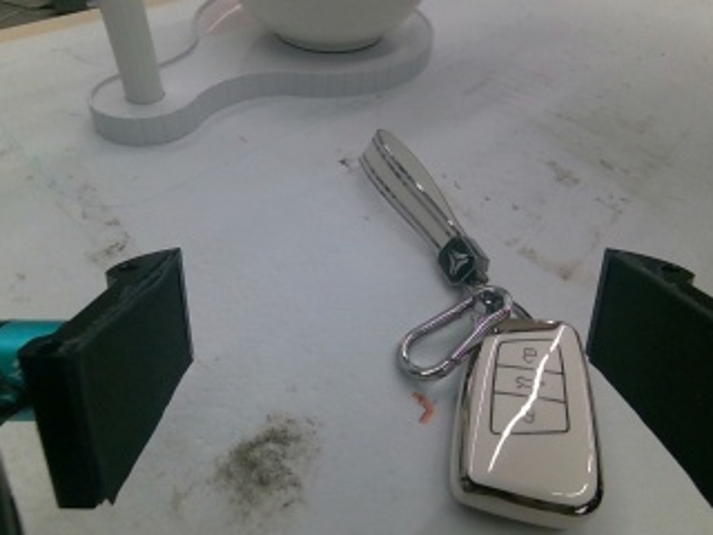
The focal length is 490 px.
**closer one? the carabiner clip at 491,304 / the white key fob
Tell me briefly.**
The white key fob is closest.

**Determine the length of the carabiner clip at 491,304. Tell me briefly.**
It measures roughly 0.046 metres.

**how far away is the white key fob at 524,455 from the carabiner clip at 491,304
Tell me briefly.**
I'd say 0.055 metres.

